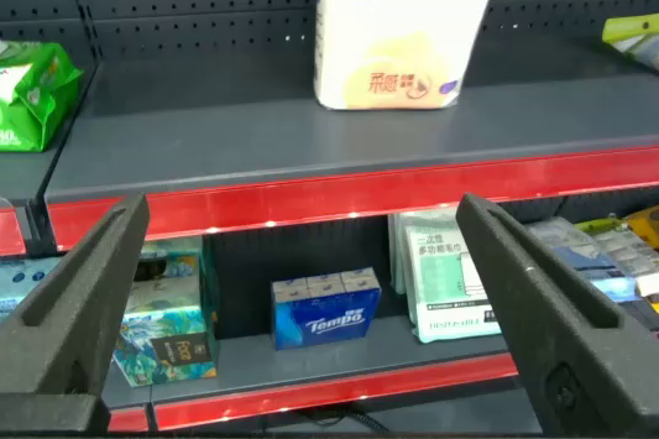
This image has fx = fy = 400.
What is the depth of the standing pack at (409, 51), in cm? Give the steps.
Real size ≈ 15.1 cm
Endpoints: (315, 51), (471, 51)
Apparent size = 471 - 315 = 156 px
Distance from the camera = focal length · real size / apparent size = 400 · 15.1 / 156 = 38.7 cm
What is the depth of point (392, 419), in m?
0.966
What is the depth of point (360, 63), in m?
0.392
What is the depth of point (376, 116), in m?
0.417
